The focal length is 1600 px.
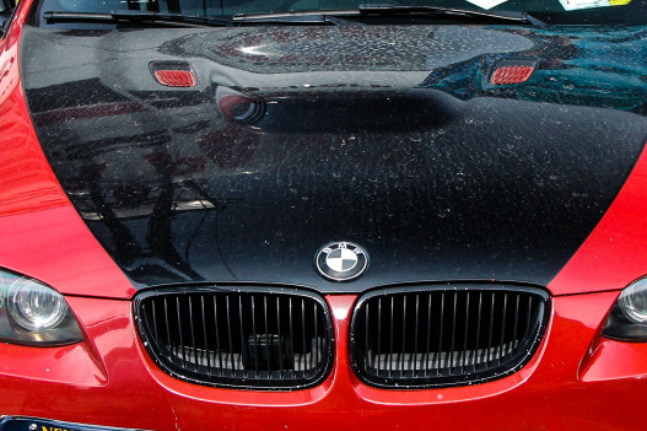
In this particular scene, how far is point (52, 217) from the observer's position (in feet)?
9.74

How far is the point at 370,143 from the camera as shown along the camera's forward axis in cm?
314

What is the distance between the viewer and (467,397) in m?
2.71

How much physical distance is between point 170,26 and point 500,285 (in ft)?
4.79

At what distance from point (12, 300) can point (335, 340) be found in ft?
1.96

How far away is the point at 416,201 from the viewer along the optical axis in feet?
9.61

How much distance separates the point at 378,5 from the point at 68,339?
5.08 feet

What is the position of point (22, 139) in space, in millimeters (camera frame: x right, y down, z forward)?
(-614, -155, 3283)

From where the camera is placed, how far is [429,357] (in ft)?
9.07

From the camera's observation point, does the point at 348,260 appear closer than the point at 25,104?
Yes

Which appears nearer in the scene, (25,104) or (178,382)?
(178,382)

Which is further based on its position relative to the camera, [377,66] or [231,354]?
[377,66]

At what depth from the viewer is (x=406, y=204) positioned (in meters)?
2.92

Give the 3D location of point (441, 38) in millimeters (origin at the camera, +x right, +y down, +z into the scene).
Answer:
(278, -417, 3783)

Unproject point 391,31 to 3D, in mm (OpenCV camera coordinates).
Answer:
(162, -442, 3852)

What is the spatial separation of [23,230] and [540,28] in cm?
151

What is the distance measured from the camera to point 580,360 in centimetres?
274

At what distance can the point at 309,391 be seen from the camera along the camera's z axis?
8.95ft

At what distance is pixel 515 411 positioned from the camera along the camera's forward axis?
271 centimetres

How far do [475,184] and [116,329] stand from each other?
0.73 meters

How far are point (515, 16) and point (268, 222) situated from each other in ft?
4.39
